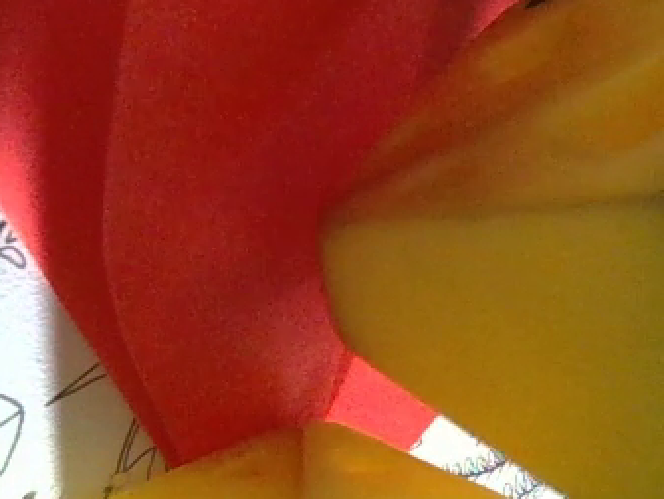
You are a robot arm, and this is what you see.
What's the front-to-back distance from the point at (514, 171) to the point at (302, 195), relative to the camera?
0.030 m

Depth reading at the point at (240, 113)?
0.080 m

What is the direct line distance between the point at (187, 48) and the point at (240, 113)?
0.009 m

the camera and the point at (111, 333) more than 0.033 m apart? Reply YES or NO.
YES

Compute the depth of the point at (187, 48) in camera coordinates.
0.074 m

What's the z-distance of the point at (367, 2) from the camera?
0.089 m

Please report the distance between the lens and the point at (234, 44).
0.077 m

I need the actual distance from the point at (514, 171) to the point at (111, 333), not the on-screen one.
0.042 m

